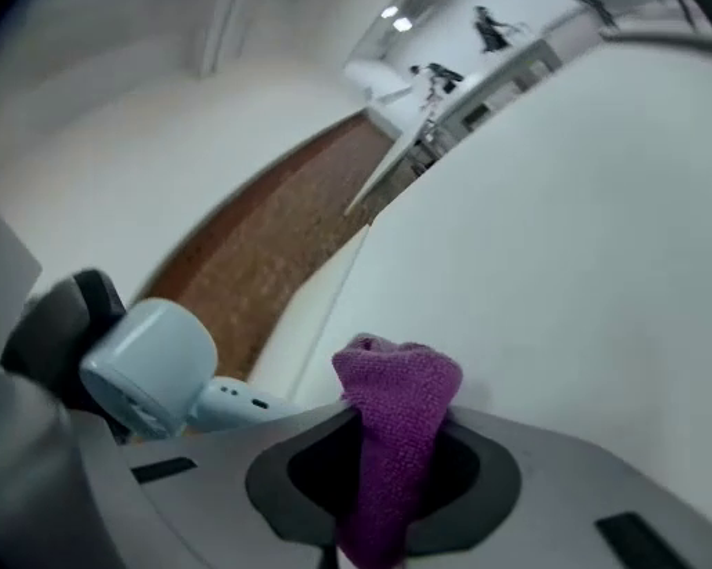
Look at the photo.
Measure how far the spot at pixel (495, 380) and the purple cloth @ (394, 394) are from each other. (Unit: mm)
64 millimetres.

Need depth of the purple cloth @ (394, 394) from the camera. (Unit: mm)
76 millimetres.

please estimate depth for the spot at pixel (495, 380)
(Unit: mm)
93 millimetres.

